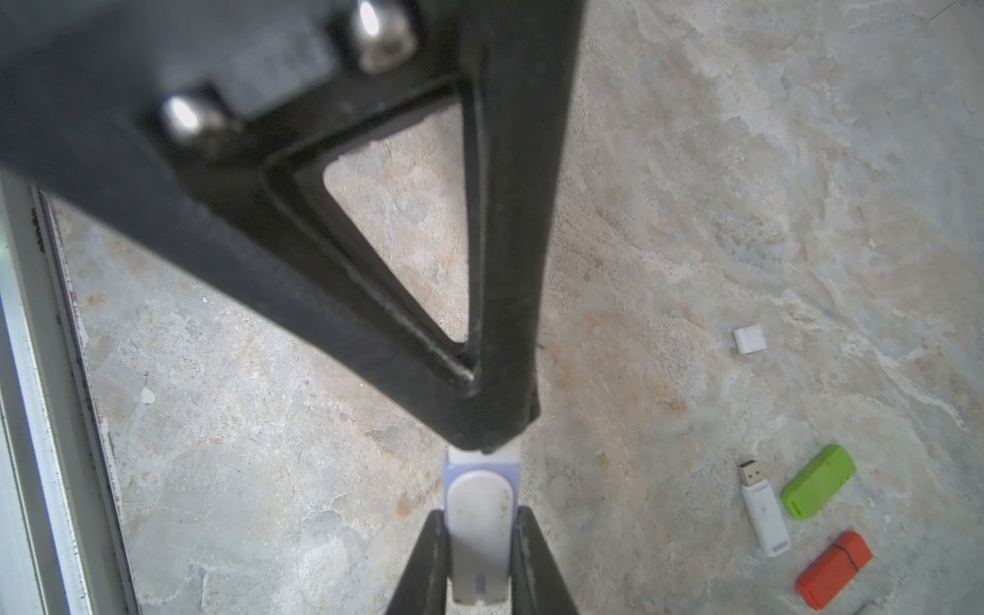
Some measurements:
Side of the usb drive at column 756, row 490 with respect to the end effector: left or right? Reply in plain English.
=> To grasp the usb drive at column 756, row 490, the jaws have to slide right.
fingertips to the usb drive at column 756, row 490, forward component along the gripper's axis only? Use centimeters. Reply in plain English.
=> The usb drive at column 756, row 490 lies ahead of the gripper tips, along the gripper axis, by 9.6 cm.
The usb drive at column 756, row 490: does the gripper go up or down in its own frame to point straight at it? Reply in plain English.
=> To aim directly at the usb drive at column 756, row 490, the end effector must shift, in its own frame, down.
